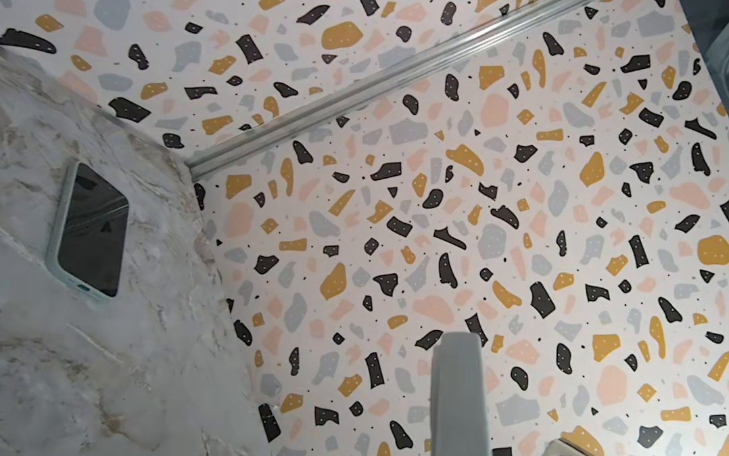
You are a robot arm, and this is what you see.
What's the range from the camera to the point at (231, 139)? Answer: I'd say 88.6 centimetres.
What's the range from the camera to the point at (655, 187)? Answer: I'd say 74.2 centimetres.
What's the range from the camera to the point at (485, 104)? Answer: I'd say 82.7 centimetres.
What's the range from the camera to the point at (249, 183)? Answer: I'd say 89.7 centimetres.
What's the range from the camera to the point at (271, 131)? Answer: I'd say 88.2 centimetres.
What's the range from the camera to the point at (32, 364)? Answer: I'd say 43.8 centimetres.
